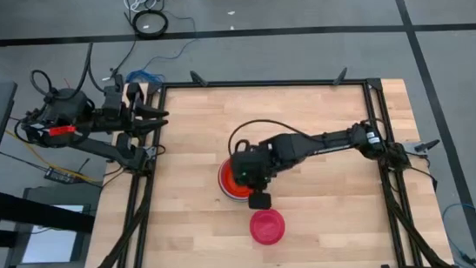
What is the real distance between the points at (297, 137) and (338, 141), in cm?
10.0
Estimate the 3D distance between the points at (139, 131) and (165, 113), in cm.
7.3
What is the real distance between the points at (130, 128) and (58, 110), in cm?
13.5
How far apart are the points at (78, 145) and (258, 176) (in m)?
0.567
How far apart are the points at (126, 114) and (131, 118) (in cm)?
2.1
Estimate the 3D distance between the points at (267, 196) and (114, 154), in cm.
52.2
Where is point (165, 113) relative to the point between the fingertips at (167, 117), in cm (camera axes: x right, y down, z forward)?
-0.5, -1.1, 0.3
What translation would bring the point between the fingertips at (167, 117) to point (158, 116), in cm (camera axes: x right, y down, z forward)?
-2.6, -0.5, 1.2
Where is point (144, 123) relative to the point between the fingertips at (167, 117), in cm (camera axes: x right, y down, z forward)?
-4.4, 1.5, -3.0
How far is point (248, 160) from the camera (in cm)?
63.3
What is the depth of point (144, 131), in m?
0.657
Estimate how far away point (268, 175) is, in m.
0.711
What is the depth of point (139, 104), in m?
0.653
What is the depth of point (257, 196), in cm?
73.1
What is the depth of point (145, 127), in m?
0.650
